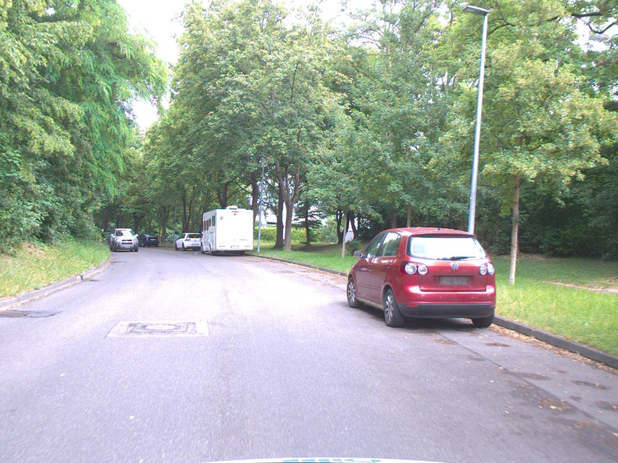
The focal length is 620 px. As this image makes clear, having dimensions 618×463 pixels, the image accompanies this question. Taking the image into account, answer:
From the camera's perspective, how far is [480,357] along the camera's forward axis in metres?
7.62

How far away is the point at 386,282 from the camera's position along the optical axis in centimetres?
1035

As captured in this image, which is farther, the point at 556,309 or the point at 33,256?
the point at 33,256

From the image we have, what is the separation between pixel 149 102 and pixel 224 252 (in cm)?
2040

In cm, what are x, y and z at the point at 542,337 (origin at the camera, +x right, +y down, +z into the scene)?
(340, 146, 913)

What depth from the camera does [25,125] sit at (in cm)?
1528

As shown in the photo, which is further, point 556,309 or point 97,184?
point 97,184

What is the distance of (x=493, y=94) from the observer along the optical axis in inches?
575

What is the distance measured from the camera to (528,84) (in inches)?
529

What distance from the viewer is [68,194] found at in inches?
973

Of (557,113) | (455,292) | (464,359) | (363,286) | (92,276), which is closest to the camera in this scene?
(464,359)

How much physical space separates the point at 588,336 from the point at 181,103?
129 ft

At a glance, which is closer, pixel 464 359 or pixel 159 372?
pixel 159 372

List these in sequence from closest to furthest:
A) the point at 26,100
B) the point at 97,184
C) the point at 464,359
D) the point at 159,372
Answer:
the point at 159,372 < the point at 464,359 < the point at 26,100 < the point at 97,184

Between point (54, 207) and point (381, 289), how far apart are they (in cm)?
1688

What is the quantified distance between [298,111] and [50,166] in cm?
1439

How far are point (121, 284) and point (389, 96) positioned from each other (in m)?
12.3

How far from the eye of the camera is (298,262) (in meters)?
29.0

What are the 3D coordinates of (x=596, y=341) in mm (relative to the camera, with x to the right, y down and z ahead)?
(3658, 1331, 7992)

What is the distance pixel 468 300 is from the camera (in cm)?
957

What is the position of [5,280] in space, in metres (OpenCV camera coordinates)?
(-6.12, 0.94, 12.48)

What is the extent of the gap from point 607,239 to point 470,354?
64.0 feet

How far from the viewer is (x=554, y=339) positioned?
8.83 m
